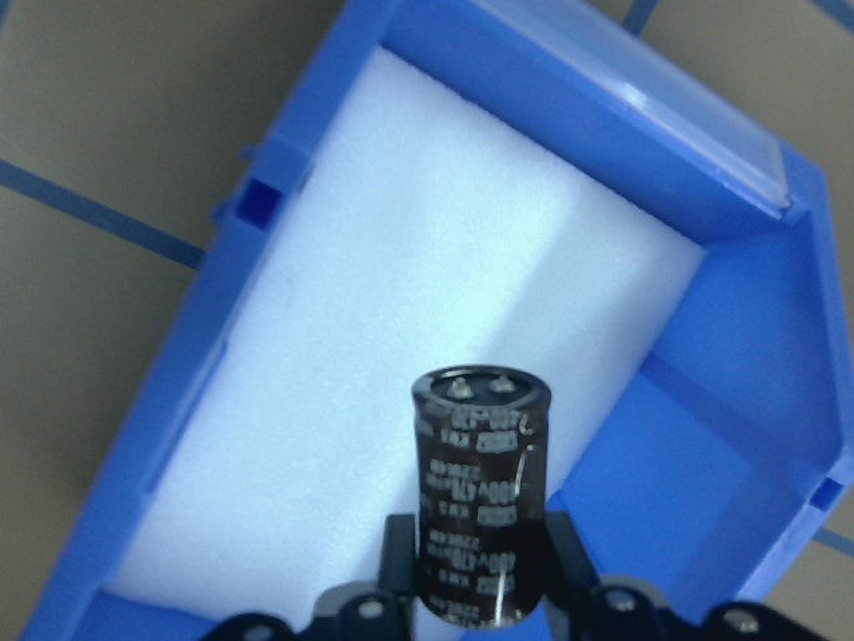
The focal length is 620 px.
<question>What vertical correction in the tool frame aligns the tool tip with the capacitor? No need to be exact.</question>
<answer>25 millimetres up</answer>
